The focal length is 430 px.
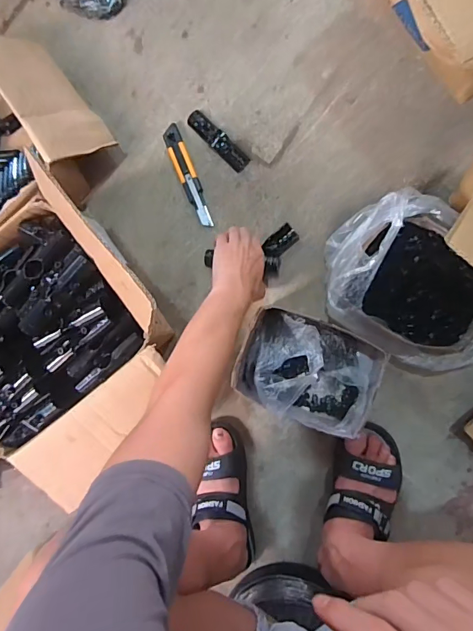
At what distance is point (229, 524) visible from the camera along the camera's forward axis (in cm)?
65.9

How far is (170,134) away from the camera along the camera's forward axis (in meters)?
0.74

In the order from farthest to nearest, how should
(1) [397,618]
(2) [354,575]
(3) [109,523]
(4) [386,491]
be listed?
(4) [386,491] > (2) [354,575] > (3) [109,523] > (1) [397,618]

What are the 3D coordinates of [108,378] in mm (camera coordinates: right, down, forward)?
(-194, 96, 650)

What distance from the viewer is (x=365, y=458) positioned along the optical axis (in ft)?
2.23

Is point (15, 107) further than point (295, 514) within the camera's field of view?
No

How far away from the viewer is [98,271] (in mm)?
609

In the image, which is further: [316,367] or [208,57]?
[208,57]

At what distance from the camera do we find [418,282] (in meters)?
0.67

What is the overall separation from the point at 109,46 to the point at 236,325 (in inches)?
23.61

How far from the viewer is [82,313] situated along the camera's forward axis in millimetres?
614

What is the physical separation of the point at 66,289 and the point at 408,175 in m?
0.56

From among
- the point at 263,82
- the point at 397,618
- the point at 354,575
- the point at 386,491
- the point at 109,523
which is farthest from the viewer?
the point at 263,82

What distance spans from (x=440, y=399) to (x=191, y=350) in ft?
1.49

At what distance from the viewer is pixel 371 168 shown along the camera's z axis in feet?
2.32

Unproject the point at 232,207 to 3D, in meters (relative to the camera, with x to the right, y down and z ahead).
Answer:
(-0.007, -0.187, 0.739)

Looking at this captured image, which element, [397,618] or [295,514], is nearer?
[397,618]

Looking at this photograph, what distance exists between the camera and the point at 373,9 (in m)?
0.69

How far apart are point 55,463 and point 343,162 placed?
677 mm

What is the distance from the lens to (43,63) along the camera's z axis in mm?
722

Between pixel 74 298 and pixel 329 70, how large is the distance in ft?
1.81

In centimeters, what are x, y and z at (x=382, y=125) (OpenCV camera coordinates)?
(23.9, -31.0, 69.8)

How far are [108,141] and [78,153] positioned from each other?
6.3 centimetres
